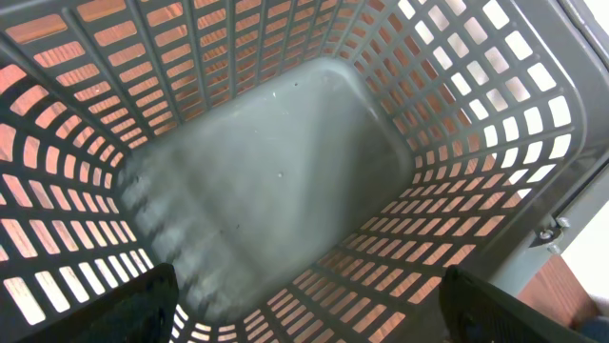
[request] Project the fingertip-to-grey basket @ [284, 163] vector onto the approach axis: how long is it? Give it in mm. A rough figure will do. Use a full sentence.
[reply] Moving straight along its axis, the tool tip reaches the level of the grey basket @ [284, 163] after 266 mm.
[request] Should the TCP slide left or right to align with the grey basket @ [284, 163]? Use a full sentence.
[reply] For alignment with the grey basket @ [284, 163], the direction of travel is left.
